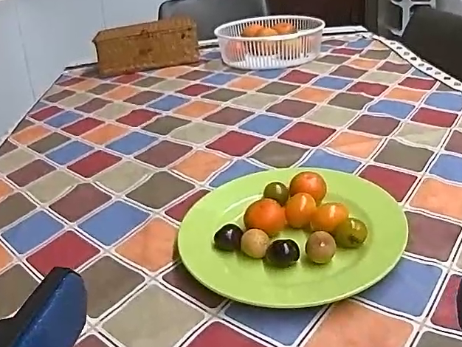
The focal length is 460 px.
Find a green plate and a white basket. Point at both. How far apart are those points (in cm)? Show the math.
Green plate: pixel (241, 278), depth ≈ 38.9 cm
White basket: pixel (295, 48), depth ≈ 98.5 cm
Gap in the image plane ≈ 33.7 cm
Depth gap = 98.5 - 38.9 = 59.6 cm
Total distance = √(gap in the image plane² + depth gap²) = √(33.7² + 59.6²) = 68.5 cm
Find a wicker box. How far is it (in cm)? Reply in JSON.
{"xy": [151, 45], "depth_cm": 106.6}
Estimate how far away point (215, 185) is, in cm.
55.8
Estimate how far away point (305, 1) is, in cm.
260.4
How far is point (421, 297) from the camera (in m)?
0.360
